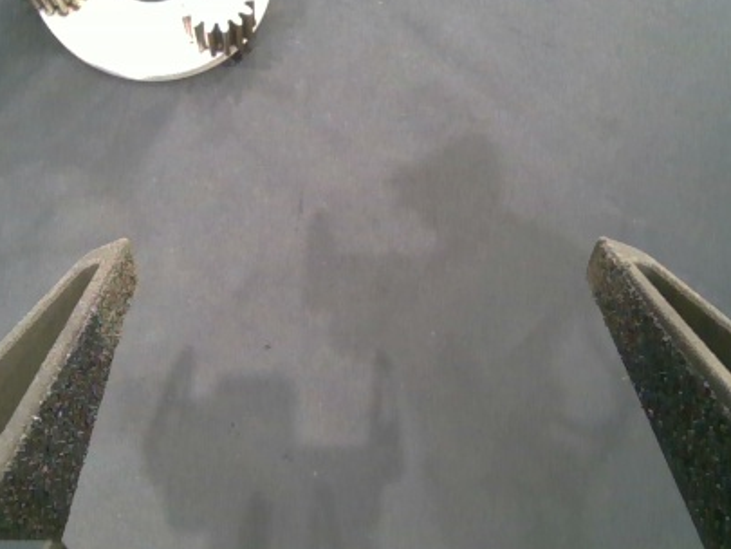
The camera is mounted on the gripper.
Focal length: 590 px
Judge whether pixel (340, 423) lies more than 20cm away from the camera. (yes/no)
Yes
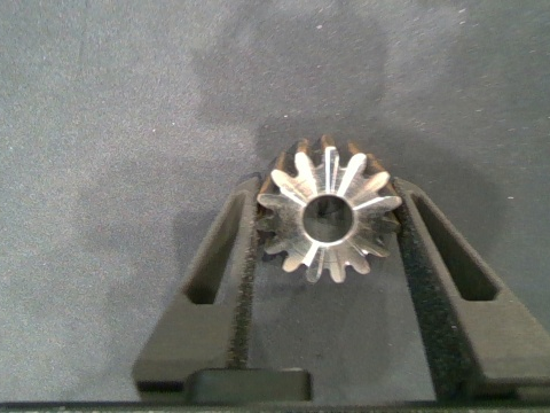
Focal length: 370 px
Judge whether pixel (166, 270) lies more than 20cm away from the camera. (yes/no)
No
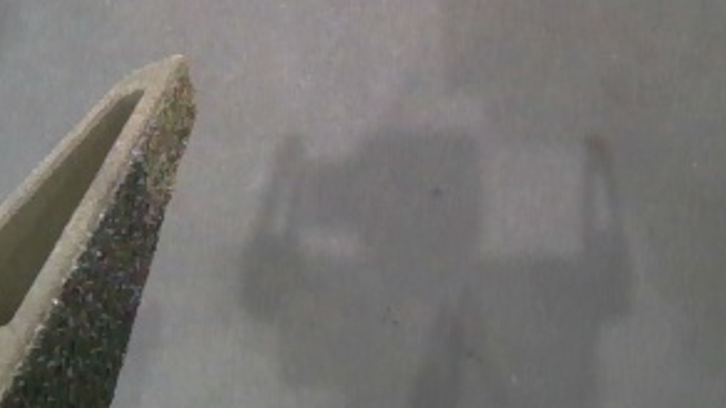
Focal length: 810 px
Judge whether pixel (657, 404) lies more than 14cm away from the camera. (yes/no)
Yes
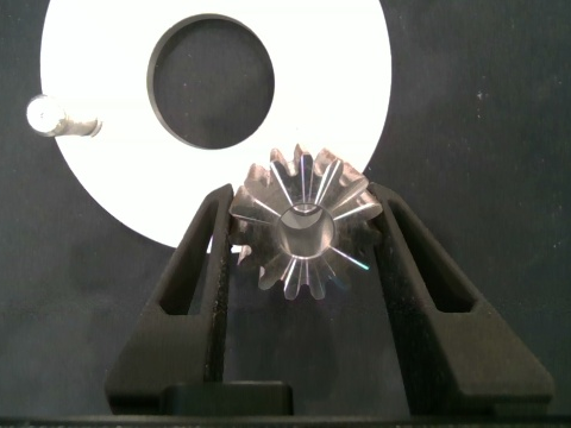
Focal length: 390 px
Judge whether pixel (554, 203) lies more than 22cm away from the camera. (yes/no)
No
